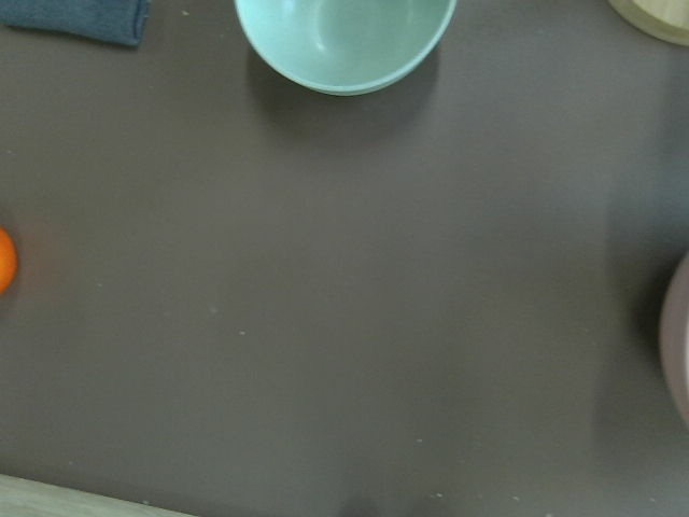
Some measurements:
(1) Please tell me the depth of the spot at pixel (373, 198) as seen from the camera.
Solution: 0.35 m
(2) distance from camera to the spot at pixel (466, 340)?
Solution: 0.34 m
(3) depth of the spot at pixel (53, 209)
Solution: 0.38 m
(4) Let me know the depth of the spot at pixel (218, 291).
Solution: 0.36 m
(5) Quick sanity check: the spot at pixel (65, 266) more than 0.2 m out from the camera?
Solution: yes
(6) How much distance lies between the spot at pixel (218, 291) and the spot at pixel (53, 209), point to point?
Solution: 0.14 m
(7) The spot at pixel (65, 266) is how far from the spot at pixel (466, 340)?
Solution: 0.30 m
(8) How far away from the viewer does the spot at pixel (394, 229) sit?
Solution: 0.35 m
